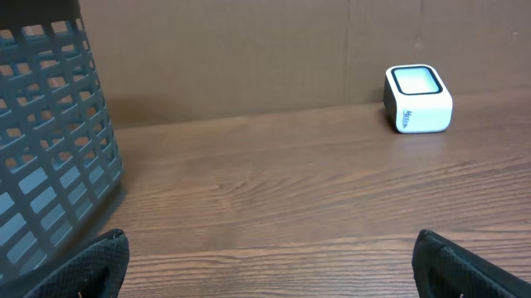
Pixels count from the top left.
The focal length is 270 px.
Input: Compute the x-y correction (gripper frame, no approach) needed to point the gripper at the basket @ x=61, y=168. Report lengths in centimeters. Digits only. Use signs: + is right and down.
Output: (-20.9, 6.4)
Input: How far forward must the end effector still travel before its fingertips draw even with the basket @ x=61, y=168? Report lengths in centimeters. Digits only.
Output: 16.4
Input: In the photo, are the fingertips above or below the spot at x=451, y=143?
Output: below
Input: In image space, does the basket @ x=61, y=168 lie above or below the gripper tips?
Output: above
